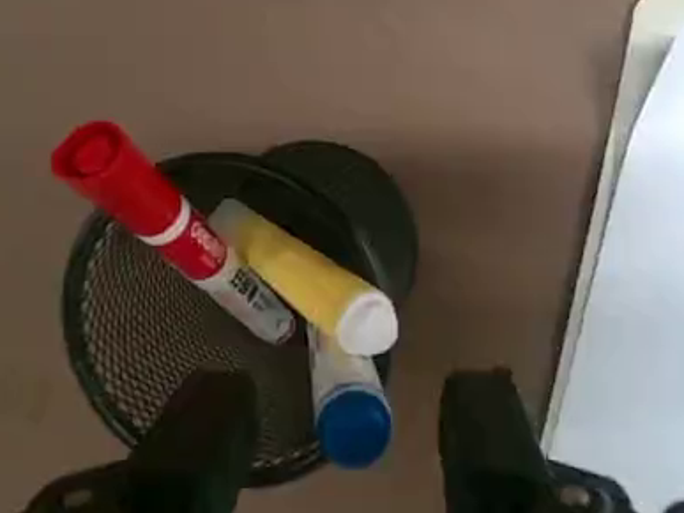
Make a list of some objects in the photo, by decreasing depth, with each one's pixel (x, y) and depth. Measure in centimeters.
1. black mesh pen holder: [135, 328], 20.7 cm
2. yellow glue stick: [361, 319], 15.0 cm
3. red marker: [99, 161], 14.3 cm
4. blue marker: [352, 413], 13.5 cm

